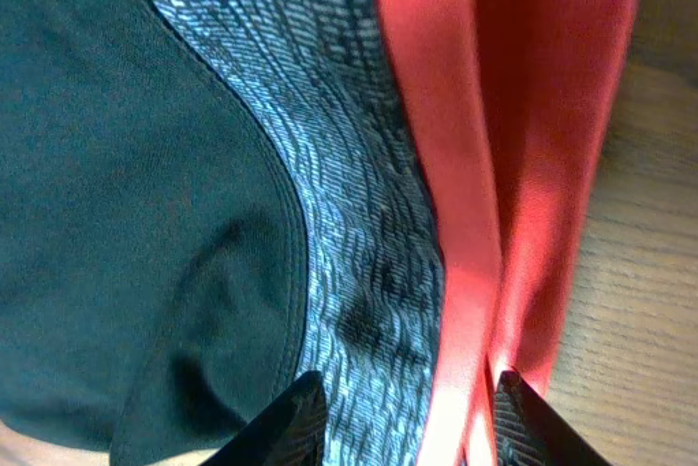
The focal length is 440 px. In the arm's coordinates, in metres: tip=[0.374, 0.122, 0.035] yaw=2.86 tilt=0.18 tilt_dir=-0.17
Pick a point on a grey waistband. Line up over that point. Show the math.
Grey waistband: pixel (374, 234)
Going straight down, the gripper lands at: (433, 311)
Gap right in the image ≈ -0.018 m
Gap up in the image ≈ 0.019 m
Image right, in the arm's axes = (cos(yaw), sin(yaw)) = (cos(2.86), sin(2.86)) = (-0.961, 0.278)
Image up, in the arm's axes = (-sin(yaw), cos(yaw)) = (-0.278, -0.961)
Move = gap right × image right + gap up × image up = -0.018 × (-0.961, 0.278) + 0.019 × (-0.278, -0.961) = (0.012, -0.023) m
Goal = tip + move = (0.374, 0.122) + (0.012, -0.023) = (0.386, 0.099) m
Length of the move = √(0.012² + (-0.023)²) = 0.026 m
Lined up to begin with (within 0.02 m)? 0.026 ≥ 0.02, so no
